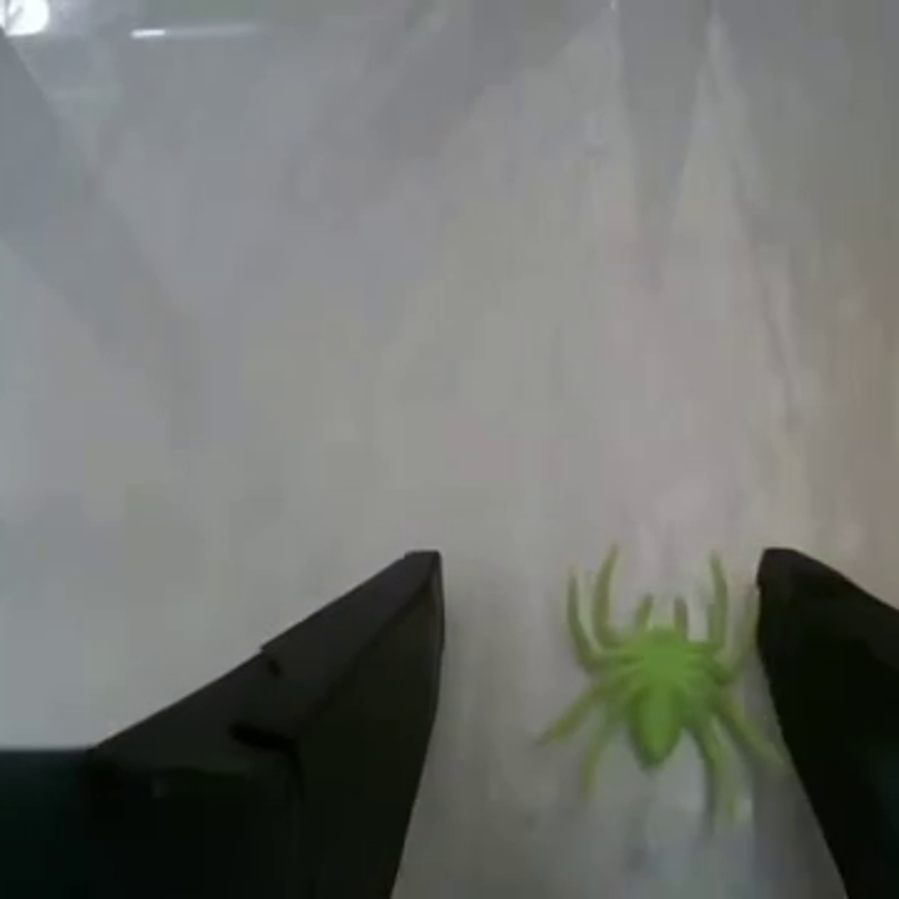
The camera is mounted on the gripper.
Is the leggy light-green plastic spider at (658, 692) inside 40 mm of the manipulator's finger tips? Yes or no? Yes
